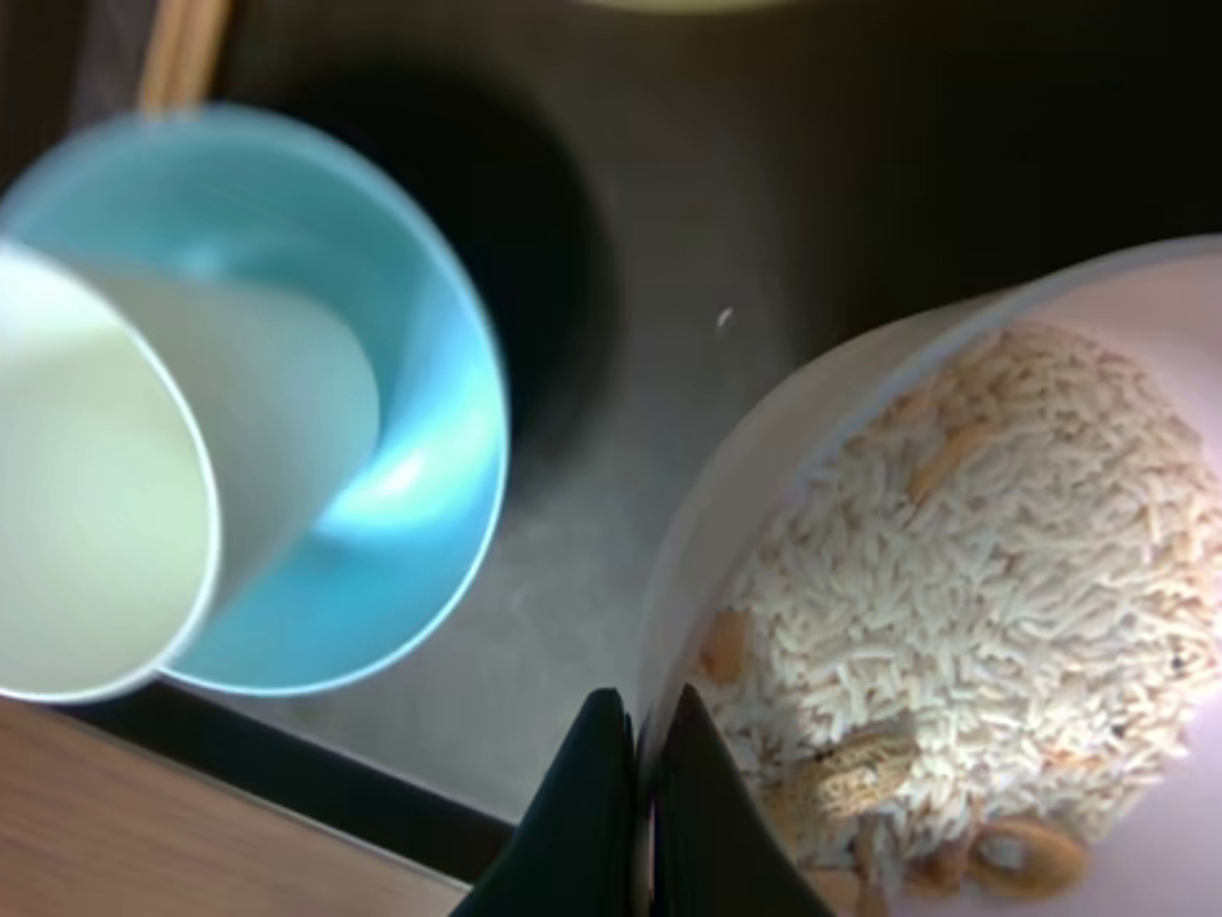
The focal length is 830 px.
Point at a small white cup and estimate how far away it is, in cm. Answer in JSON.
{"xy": [100, 429], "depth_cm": 18.4}
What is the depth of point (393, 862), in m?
0.24
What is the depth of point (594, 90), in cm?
18.9
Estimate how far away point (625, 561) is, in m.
0.21
